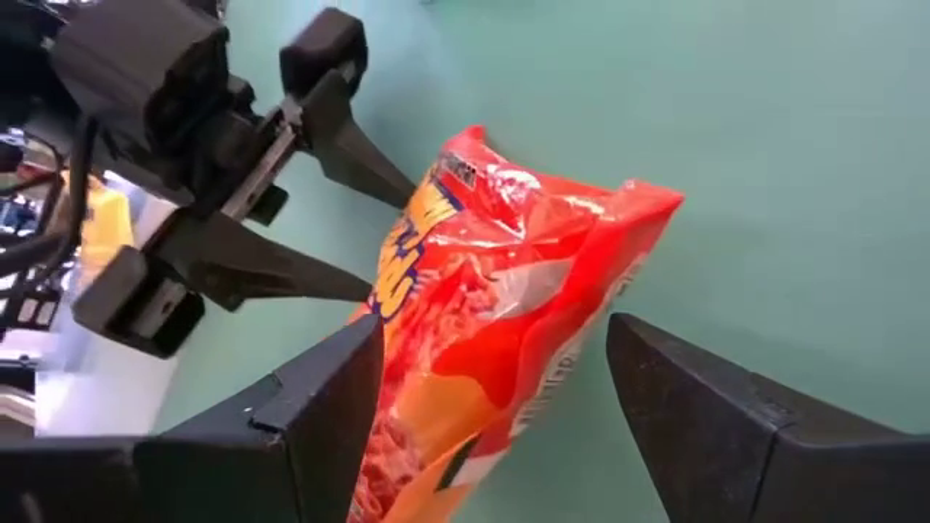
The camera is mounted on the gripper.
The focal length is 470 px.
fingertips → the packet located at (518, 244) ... 3 centimeters
